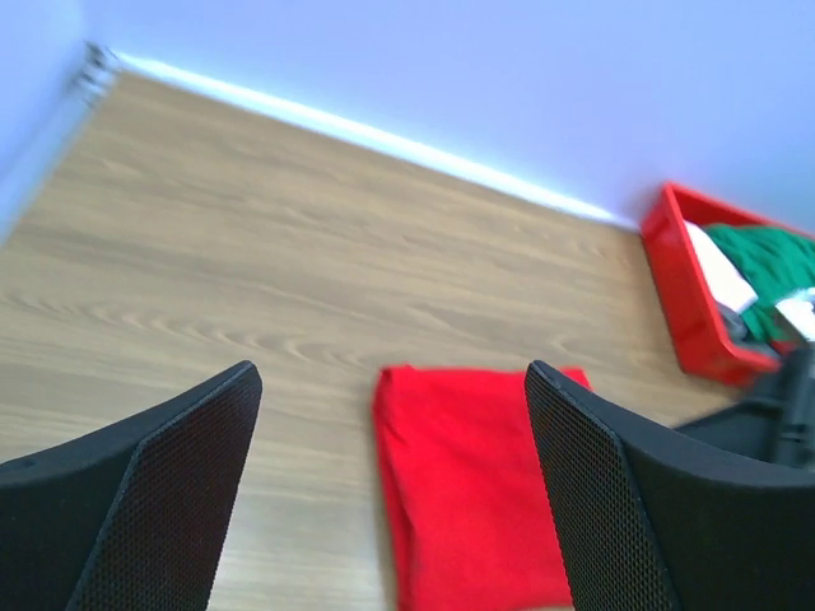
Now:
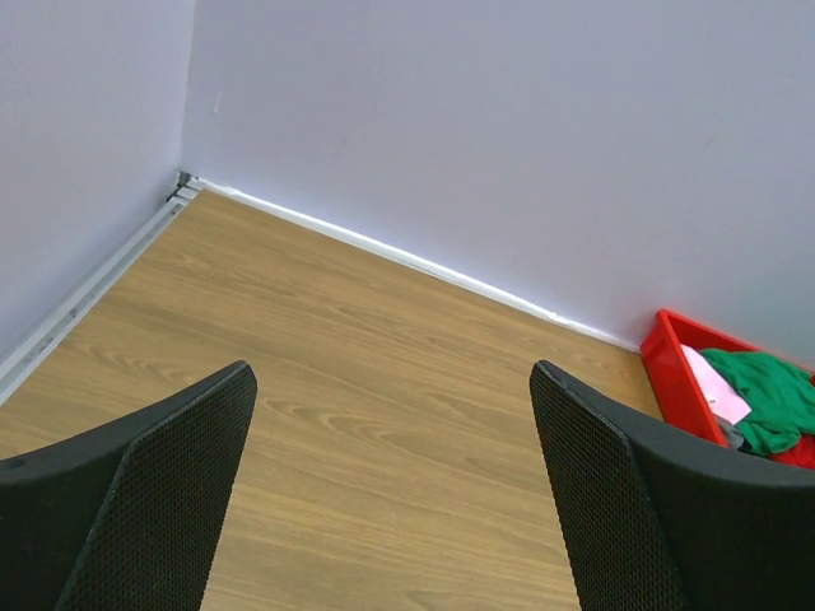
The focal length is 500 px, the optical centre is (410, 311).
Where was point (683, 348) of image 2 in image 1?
[687, 227]
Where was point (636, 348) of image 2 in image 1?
[636, 227]
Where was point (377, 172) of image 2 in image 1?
[331, 33]
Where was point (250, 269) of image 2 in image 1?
[189, 171]
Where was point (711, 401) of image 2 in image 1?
[713, 287]
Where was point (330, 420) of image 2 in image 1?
[297, 348]
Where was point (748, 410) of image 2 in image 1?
[753, 296]
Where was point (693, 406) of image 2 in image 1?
[694, 293]
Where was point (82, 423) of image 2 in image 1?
[7, 384]
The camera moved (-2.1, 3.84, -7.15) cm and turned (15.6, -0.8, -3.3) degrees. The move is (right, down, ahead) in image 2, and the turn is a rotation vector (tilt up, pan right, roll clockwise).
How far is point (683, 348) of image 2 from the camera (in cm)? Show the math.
In image 1: (687, 227)
Lens distortion: small
Without the rotation = (687, 227) rotated by (-15.6, 0.8, 3.3) degrees = (696, 380)
Parallax in y = 380 − 348 = 32 px
Pixels from centre = 380 − 311 = 69 px
Depth = (focal length × move down − pixels from centre × move ahead) / parallax = (500 × 3.84 − 69 × (-7.15)) / 32 = (1920 − (-493.35)) / 32 = 2413.35 / 32 = 75.4 cm
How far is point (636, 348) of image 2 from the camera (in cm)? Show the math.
In image 1: (636, 227)
Lens distortion: small
Without the rotation = (636, 227) rotated by (-15.6, 0.8, 3.3) degrees = (644, 377)
Parallax in y = 377 − 348 = 29 px
Pixels from centre = 377 − 311 = 66 px
Depth = (focal length × move down − pixels from centre × move ahead) / parallax = (500 × 3.84 − 66 × (-7.15)) / 29 = (1920 − (-471.9)) / 29 = 2391.9 / 29 = 82.5 cm
